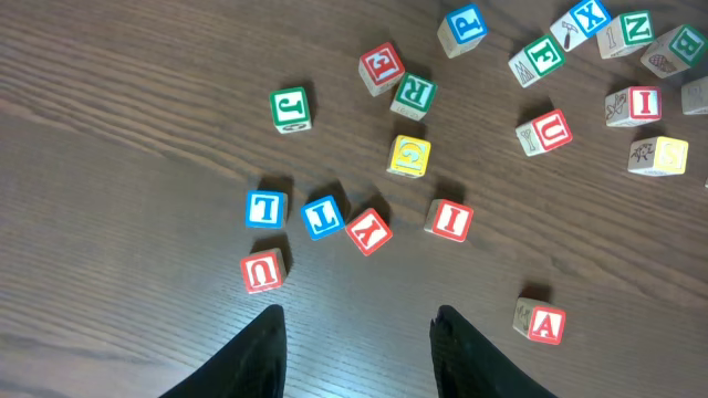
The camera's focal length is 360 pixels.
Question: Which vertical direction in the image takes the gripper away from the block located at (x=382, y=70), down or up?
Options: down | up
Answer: down

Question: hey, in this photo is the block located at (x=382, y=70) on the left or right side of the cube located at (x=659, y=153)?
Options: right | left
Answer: left

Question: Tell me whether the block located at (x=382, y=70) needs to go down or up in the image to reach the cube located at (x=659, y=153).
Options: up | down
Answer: down

